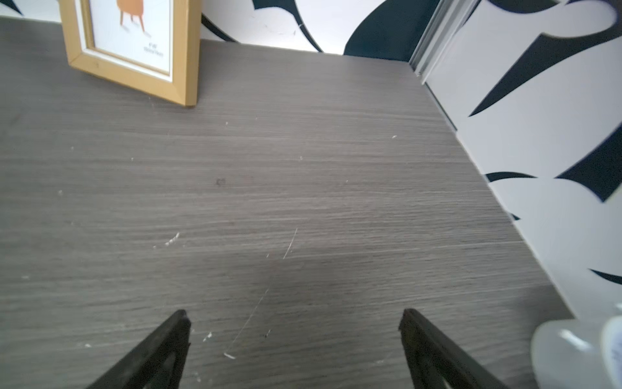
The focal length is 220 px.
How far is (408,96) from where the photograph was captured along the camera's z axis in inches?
13.20

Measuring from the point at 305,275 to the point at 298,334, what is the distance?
0.122 ft

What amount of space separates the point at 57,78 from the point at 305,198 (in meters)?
0.31

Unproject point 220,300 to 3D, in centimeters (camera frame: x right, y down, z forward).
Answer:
(-5.3, 6.8, 15.2)

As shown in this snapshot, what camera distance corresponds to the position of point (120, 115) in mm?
229

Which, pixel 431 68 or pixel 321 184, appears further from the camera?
pixel 431 68

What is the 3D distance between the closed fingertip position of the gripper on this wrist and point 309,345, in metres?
0.07

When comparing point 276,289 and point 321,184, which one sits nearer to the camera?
point 276,289

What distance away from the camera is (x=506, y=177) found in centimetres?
29.7

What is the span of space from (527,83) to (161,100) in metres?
0.45

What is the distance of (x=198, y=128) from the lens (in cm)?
23.4

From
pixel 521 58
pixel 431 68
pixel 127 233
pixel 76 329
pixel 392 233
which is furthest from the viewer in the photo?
pixel 431 68

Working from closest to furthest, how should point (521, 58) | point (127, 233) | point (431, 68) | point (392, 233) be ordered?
point (127, 233) → point (392, 233) → point (521, 58) → point (431, 68)

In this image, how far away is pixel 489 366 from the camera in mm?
154

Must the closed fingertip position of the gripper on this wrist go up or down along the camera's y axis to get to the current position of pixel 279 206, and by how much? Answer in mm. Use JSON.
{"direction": "up", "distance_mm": 43}

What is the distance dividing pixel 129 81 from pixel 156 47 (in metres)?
0.05

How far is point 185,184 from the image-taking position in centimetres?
19.7

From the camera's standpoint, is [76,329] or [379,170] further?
[379,170]

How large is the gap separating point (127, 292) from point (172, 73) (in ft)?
0.65

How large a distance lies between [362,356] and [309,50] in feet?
1.44

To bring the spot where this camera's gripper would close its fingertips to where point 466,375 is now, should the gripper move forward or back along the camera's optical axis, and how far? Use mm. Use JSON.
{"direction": "back", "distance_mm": 34}

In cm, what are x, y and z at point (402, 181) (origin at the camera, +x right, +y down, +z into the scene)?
(11.7, -1.7, 24.1)

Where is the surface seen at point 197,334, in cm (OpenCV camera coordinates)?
(-3.9, 5.0, 8.6)

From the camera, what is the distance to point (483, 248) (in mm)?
209

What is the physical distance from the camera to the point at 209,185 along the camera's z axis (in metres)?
0.20

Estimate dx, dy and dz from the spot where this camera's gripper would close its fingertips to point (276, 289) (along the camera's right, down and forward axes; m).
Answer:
(-0.015, 0.014, 0.067)

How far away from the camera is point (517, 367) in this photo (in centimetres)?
15.7
